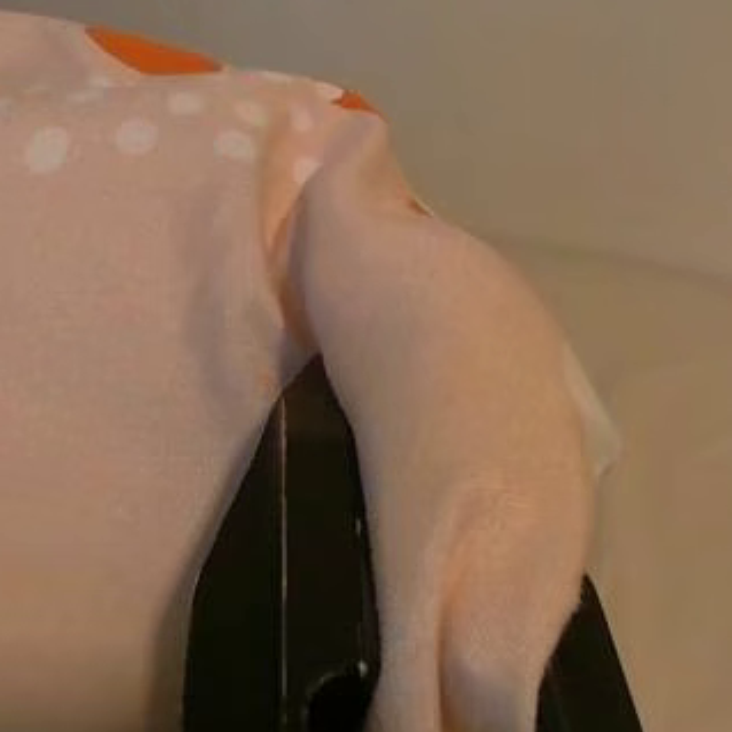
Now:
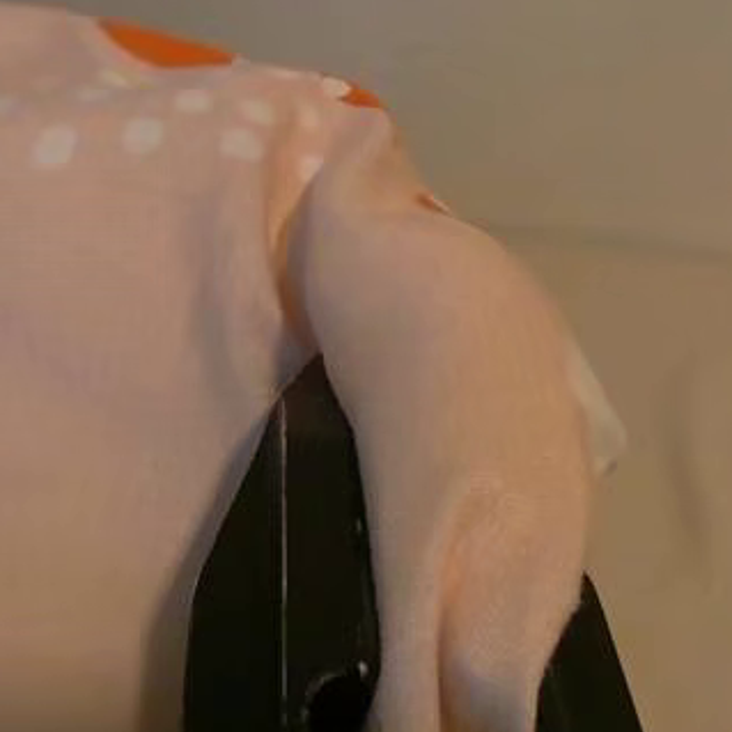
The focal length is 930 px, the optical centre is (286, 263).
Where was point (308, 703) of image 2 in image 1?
on the gripper
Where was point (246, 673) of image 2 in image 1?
on the gripper
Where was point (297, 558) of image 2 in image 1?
on the gripper
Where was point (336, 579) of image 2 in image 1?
on the gripper
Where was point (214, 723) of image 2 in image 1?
on the gripper
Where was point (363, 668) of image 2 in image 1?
on the gripper
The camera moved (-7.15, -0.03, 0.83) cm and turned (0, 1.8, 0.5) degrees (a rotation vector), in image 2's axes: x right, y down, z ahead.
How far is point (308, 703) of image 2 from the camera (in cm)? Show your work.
Same point in image 1: it moves with the camera, so can't triangulate
Estimated depth: about 6.2 cm
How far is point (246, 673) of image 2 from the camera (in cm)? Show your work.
Same point in image 1: it moves with the camera, so can't triangulate
Estimated depth: about 6.4 cm
